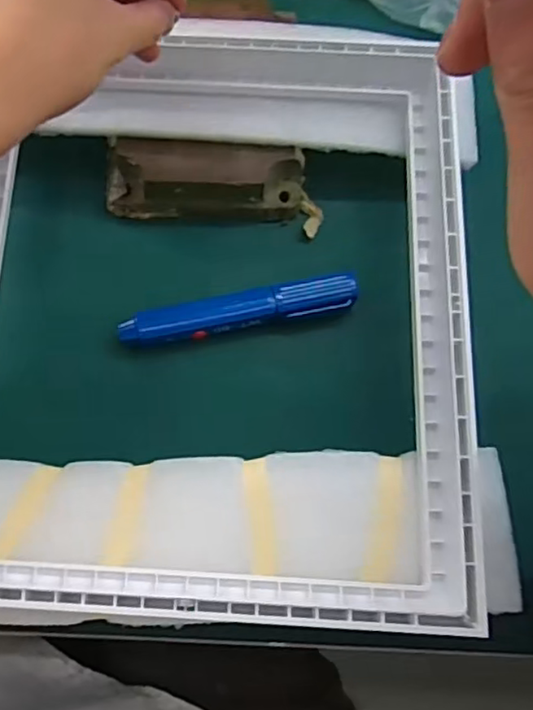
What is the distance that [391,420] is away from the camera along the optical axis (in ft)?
1.16

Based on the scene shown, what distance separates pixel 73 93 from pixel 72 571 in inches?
8.93

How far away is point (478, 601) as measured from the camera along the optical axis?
297 mm

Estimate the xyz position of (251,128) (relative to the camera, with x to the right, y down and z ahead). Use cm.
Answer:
(-1.2, -13.7, 39.2)

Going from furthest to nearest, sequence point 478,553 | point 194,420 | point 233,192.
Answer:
point 233,192 > point 194,420 > point 478,553

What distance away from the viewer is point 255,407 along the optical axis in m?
0.36

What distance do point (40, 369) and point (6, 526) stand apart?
97mm

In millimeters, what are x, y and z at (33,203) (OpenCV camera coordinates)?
(-157, -101, 408)

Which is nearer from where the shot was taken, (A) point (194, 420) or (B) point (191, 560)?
(B) point (191, 560)

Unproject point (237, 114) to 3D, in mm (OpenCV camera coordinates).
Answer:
(-20, -146, 390)

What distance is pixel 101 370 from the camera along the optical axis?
371 millimetres

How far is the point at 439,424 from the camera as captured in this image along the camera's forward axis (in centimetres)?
34.1

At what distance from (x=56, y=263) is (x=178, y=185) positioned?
0.312 ft

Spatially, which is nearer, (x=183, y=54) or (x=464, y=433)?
(x=464, y=433)

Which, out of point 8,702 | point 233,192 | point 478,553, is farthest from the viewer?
point 8,702

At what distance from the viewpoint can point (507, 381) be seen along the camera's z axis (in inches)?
13.50

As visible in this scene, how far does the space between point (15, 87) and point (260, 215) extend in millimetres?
186

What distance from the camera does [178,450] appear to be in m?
0.34

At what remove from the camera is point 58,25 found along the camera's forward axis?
266 mm

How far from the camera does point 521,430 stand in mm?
336

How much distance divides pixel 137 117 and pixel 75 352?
151 mm

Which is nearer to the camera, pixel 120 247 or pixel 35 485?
pixel 35 485

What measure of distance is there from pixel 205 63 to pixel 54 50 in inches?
5.21
